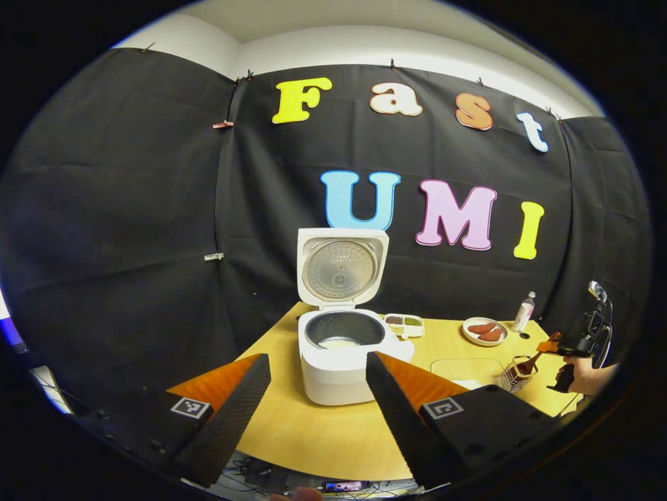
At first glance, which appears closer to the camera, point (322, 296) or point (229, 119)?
point (322, 296)

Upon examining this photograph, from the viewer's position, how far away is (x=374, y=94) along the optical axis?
2.529 feet

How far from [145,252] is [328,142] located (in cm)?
89.0

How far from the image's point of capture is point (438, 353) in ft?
1.896

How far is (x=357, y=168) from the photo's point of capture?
0.866 metres

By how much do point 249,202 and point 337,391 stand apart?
0.924 m

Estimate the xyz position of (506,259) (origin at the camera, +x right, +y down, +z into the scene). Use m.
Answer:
(0.740, 0.038, 0.732)

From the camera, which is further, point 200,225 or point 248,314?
point 248,314

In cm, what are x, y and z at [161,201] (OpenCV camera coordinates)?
(-65.2, -22.2, 64.5)

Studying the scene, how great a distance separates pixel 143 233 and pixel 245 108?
0.855m

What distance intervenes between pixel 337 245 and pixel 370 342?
1.025 feet

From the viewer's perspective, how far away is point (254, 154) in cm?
90.8

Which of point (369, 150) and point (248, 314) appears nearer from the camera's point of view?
point (369, 150)

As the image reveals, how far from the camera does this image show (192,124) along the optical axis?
2.265 ft

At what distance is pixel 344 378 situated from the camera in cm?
34.6

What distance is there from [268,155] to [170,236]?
0.590 m

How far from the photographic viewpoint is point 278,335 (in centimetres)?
69.1

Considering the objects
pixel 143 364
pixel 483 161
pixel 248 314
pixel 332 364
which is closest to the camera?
pixel 332 364

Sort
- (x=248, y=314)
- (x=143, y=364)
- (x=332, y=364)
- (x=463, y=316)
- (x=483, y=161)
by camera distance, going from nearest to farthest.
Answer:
(x=332, y=364) < (x=143, y=364) < (x=483, y=161) < (x=463, y=316) < (x=248, y=314)

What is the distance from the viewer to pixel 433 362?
53.3cm

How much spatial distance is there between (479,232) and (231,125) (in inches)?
50.87

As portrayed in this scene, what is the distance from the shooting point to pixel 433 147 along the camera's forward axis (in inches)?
30.99

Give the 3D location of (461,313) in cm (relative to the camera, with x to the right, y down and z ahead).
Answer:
(57.7, 31.0, 83.6)
